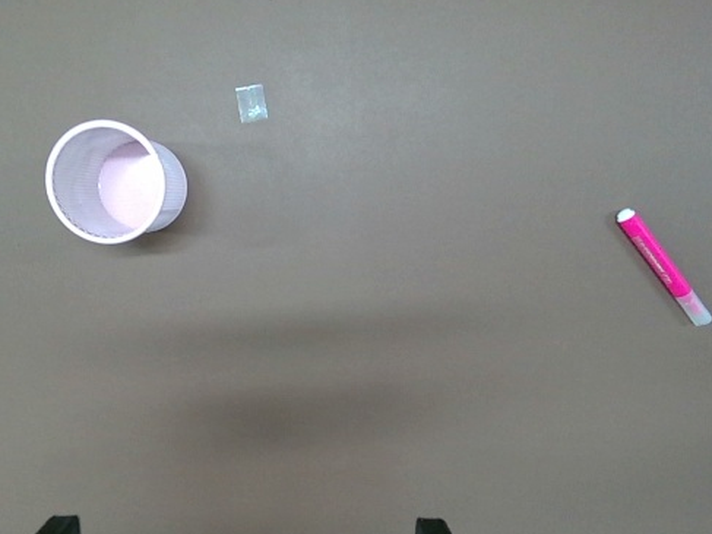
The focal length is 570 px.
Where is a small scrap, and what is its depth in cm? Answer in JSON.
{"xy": [250, 103], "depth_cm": 50.0}
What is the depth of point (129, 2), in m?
0.487
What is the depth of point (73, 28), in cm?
49.2
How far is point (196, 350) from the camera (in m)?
0.547
